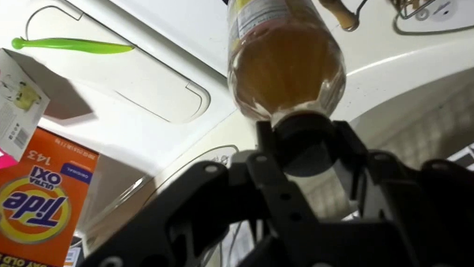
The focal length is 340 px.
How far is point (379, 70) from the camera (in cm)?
54.2
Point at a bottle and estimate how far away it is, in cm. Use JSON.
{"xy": [285, 64], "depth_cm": 18.2}
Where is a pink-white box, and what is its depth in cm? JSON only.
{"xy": [1, 105], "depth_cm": 52.4}
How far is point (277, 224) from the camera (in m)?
0.086
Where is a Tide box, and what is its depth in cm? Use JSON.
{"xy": [29, 202], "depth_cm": 58.4}
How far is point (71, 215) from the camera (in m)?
0.627
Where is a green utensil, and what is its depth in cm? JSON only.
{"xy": [76, 45], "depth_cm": 55.3}
